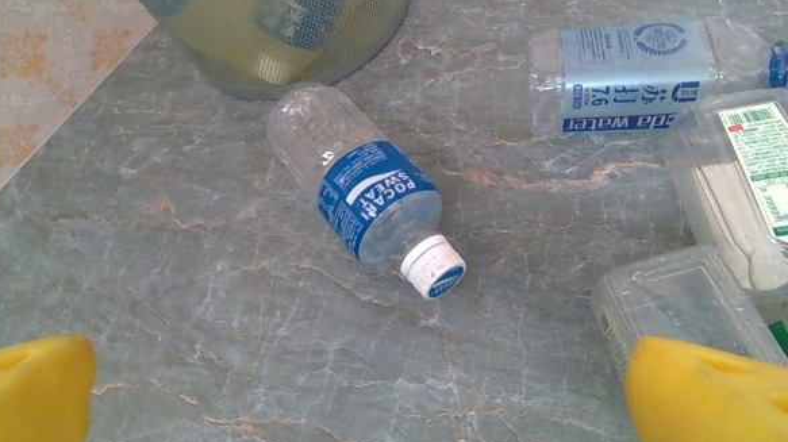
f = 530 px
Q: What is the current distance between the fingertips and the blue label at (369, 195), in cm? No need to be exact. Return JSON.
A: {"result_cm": 20}
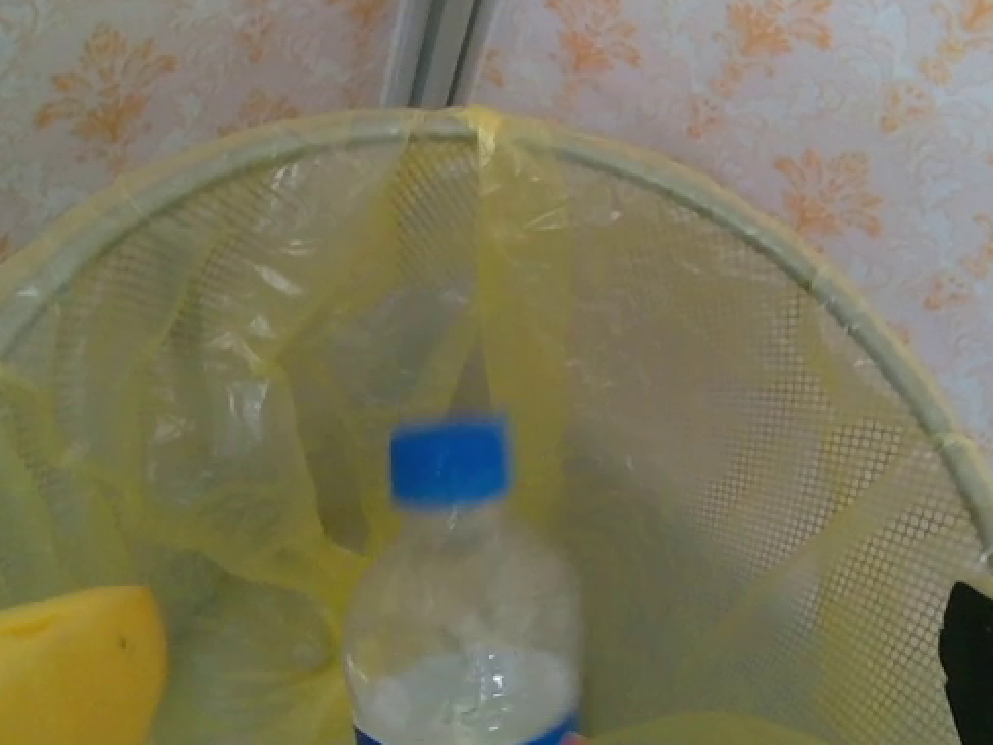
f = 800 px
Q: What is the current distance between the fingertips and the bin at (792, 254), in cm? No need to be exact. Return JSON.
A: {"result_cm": 19}
